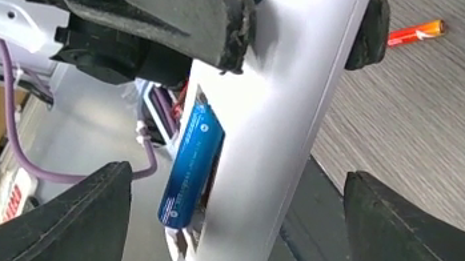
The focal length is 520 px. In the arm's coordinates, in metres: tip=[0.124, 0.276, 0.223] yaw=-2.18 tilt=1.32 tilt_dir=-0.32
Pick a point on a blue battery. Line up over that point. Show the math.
Blue battery: pixel (200, 143)
Where the gripper would land: (236, 175)
Offset right in the picture ≈ 0.007 m, after correcting for the viewing angle (in raw pixels, the point is left of the landing spot)
Offset up in the picture ≈ 0.005 m
Picture right, in the arm's axes = (cos(yaw), sin(yaw)) = (cos(-2.18), sin(-2.18)) = (-0.572, -0.820)
Picture up, in the arm's axes = (-sin(yaw), cos(yaw)) = (0.820, -0.572)
Move = offset right * picture right + offset up * picture up = 0.007 * (-0.572, -0.820) + 0.005 * (0.820, -0.572) = (0.000, -0.009) m
Target = tip + move = (0.124, 0.276) + (0.000, -0.009) = (0.124, 0.267) m
Length of the move = sqrt(0.000^2 + (-0.009)^2) = 0.009 m
Lined up to begin with (within 0.02 m)? 0.009 < 0.02, so yes
